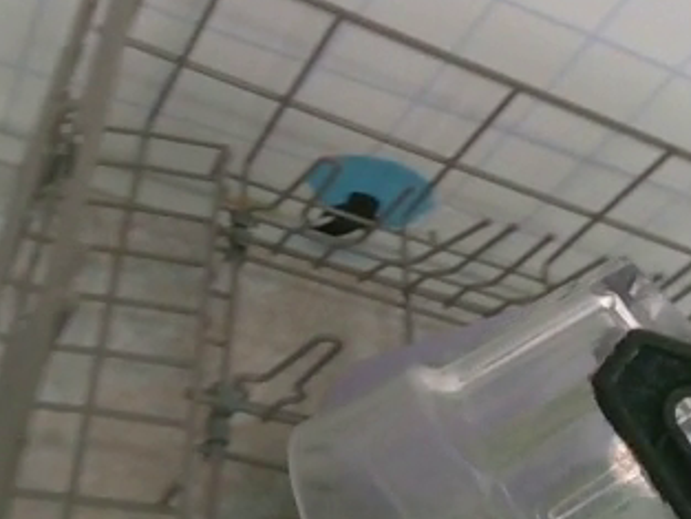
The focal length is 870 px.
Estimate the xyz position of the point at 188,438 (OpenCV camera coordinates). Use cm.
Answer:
(-7.2, 8.2, 40.3)

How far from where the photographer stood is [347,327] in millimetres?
532

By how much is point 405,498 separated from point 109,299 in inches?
10.98

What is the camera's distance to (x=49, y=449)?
1.313 ft

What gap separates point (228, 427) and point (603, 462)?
0.852 ft

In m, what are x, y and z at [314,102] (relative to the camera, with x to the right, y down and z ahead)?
(-0.019, -0.094, 0.513)

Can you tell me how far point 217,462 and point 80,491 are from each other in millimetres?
63

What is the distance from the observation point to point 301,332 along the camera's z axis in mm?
512

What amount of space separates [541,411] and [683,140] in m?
0.41

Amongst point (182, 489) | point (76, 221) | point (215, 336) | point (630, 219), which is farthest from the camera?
point (630, 219)

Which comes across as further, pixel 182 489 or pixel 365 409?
pixel 182 489

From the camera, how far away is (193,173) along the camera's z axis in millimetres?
481

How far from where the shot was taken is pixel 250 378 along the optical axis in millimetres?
421

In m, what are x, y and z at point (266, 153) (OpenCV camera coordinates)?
(-0.050, -0.067, 0.541)

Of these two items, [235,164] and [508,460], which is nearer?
[508,460]

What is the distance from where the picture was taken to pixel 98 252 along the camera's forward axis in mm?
468

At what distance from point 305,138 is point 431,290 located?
0.14 m

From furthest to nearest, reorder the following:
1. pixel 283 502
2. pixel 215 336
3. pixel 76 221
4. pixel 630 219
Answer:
pixel 630 219 → pixel 215 336 → pixel 283 502 → pixel 76 221

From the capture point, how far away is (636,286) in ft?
0.64

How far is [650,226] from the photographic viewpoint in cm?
61.5

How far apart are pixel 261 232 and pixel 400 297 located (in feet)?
0.33

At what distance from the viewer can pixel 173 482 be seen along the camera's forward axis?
1.371 feet
